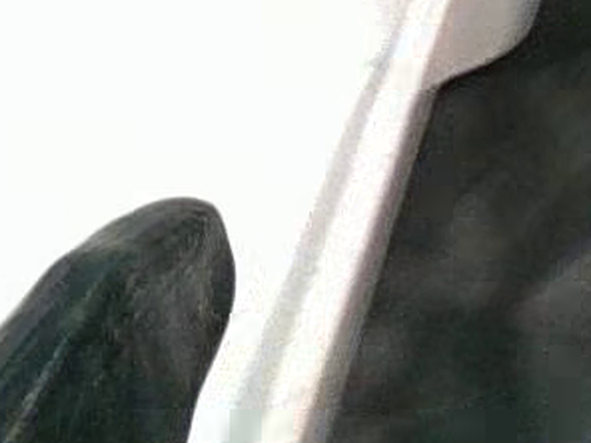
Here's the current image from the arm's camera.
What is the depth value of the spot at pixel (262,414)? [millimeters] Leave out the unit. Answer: 130
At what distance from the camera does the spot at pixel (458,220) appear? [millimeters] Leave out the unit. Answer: 175
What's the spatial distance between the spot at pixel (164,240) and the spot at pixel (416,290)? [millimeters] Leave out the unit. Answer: 90
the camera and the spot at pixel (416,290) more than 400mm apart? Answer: No.
